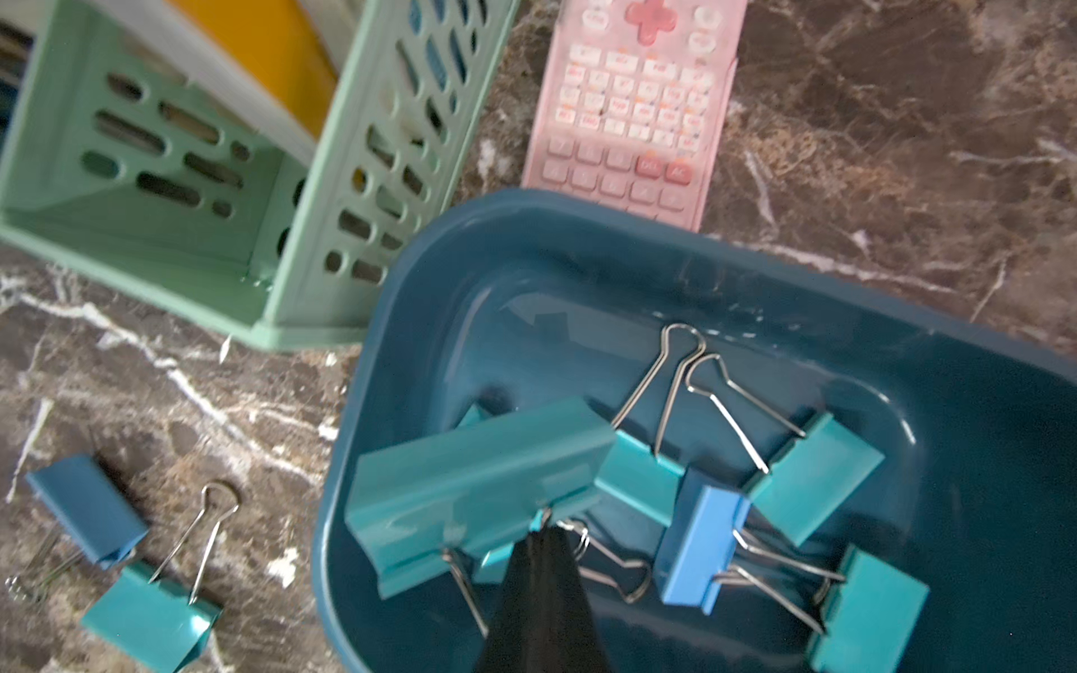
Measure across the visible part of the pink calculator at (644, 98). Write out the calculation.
Real size ≈ 8.0 cm
Edge pixels: (544, 76), (724, 116)
Apparent size = sqrt((724 - 544)^2 + (116 - 76)^2) = 184 px
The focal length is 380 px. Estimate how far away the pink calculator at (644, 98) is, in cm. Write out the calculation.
Distance from the camera = focal length * real size / apparent size = 380 * 8.0 / 184 = 16.5 cm
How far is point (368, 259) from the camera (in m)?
0.132
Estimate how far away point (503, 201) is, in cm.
11.6
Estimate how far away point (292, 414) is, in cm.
19.0
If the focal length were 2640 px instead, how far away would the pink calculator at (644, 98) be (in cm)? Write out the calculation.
Distance from the camera = focal length * real size / apparent size = 2640 * 8.0 / 184 = 114.8 cm
